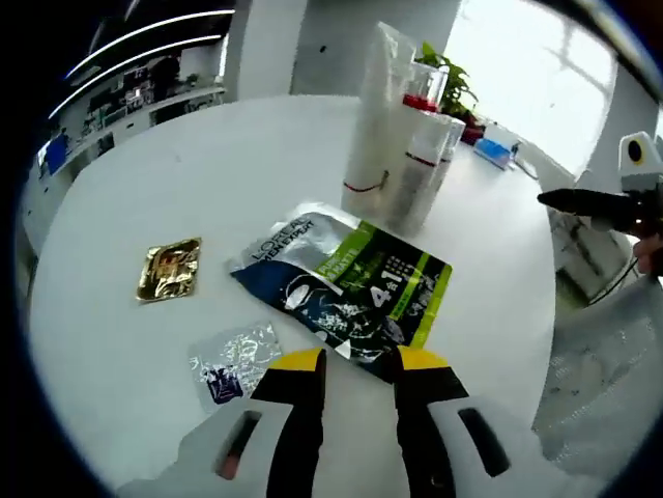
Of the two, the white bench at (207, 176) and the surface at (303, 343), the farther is the white bench at (207, 176).
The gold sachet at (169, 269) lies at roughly 0.141 metres from the camera.
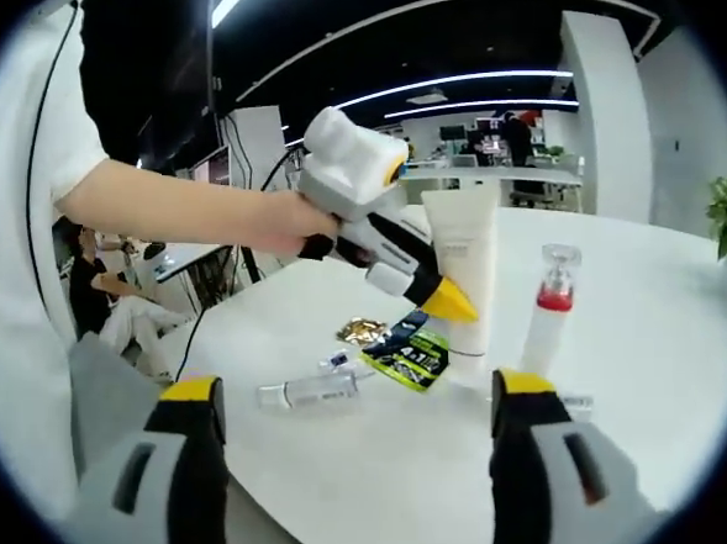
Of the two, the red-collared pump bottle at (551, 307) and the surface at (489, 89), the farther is the surface at (489, 89).
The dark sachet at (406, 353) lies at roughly 0.333 metres from the camera.
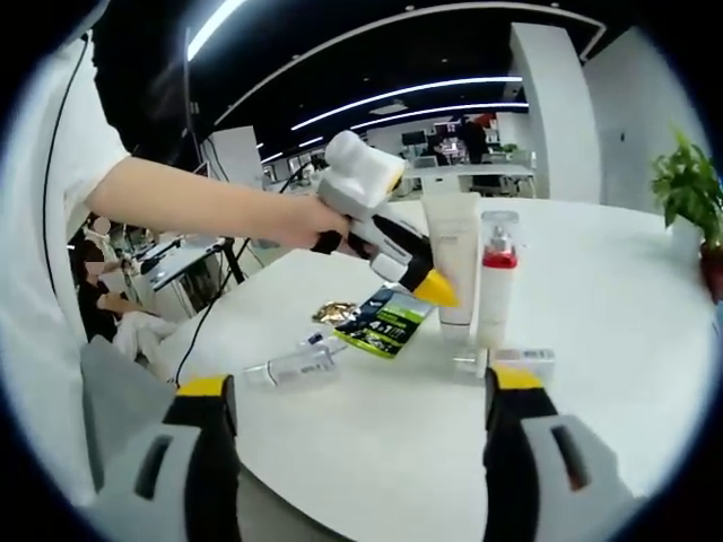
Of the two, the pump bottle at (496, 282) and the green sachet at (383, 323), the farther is the green sachet.
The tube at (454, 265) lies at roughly 0.232 metres from the camera.
